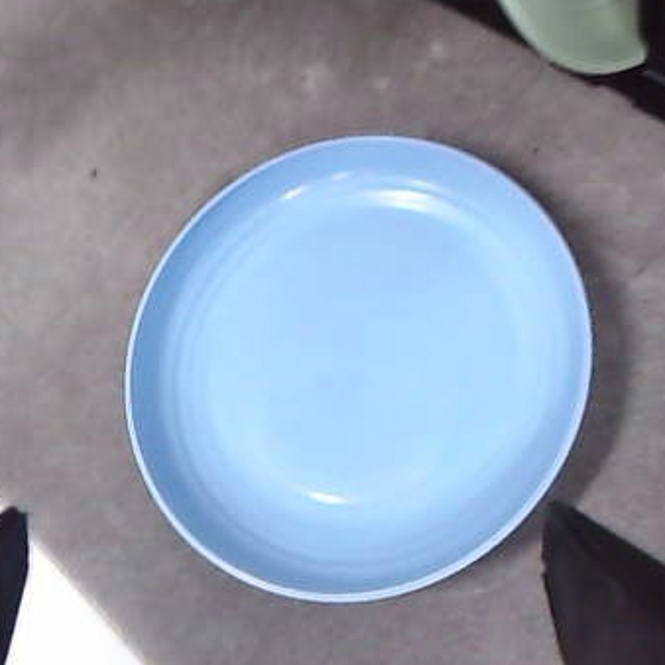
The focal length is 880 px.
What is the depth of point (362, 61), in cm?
44.1
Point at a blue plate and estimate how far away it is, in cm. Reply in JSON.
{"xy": [362, 349], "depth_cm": 38.5}
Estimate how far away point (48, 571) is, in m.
0.408
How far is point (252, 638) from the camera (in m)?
0.367
